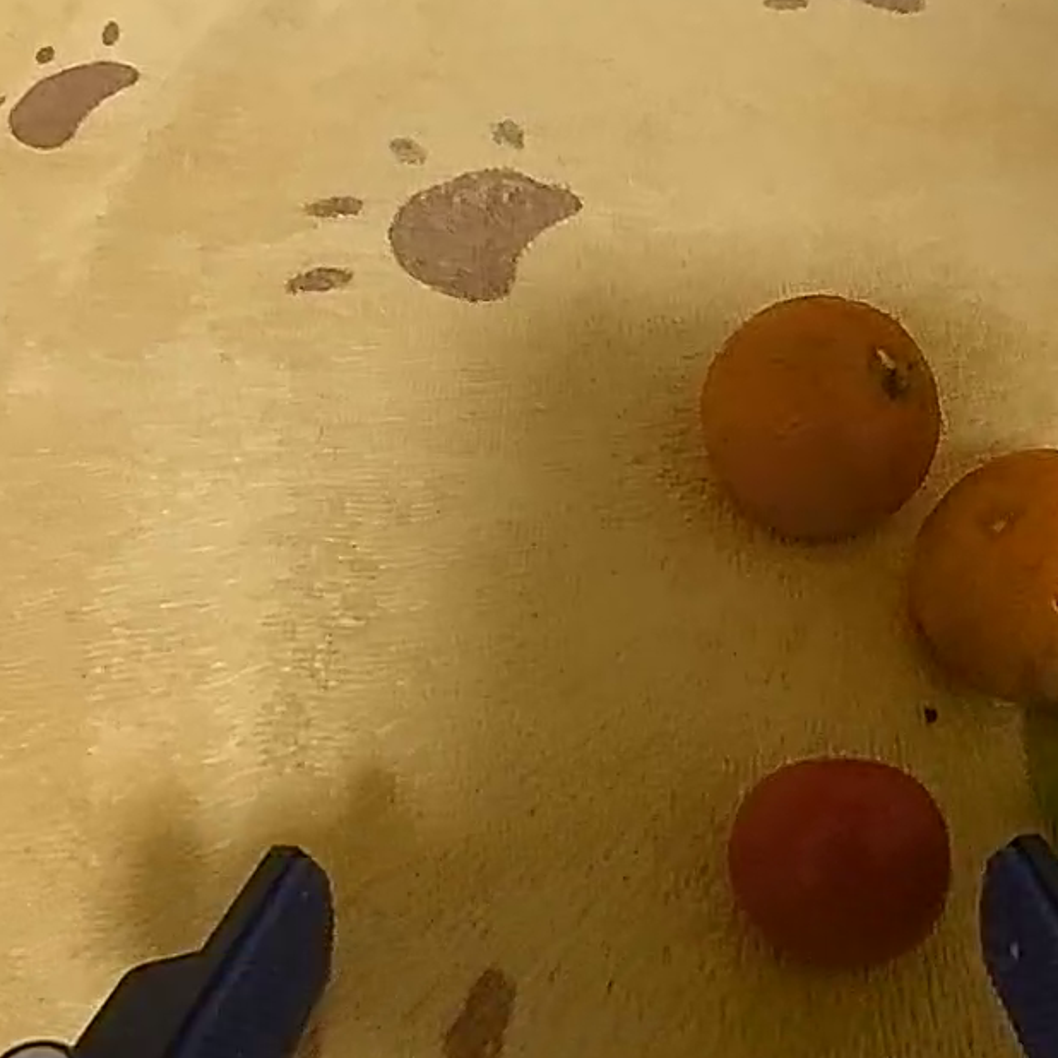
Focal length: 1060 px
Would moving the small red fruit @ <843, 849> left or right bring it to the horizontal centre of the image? Left.
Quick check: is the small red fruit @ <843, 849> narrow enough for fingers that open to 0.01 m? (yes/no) No.
